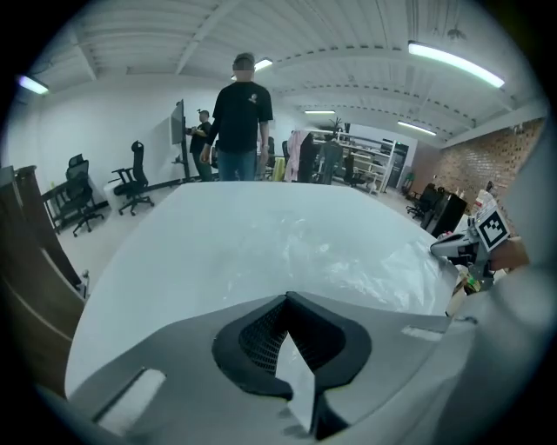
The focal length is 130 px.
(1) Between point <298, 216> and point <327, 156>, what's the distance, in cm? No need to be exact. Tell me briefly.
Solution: Just about 262 cm.
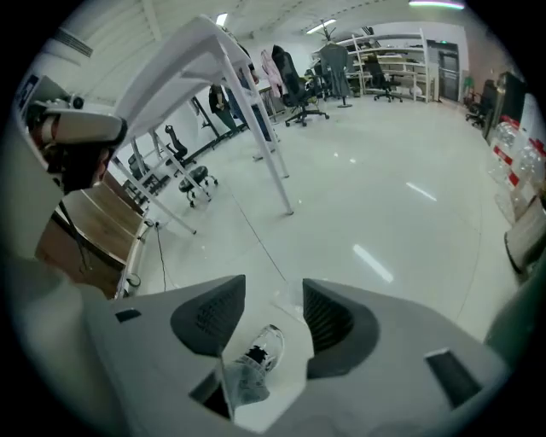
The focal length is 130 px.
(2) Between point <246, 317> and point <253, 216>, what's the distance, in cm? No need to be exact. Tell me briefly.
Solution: Just about 48 cm.
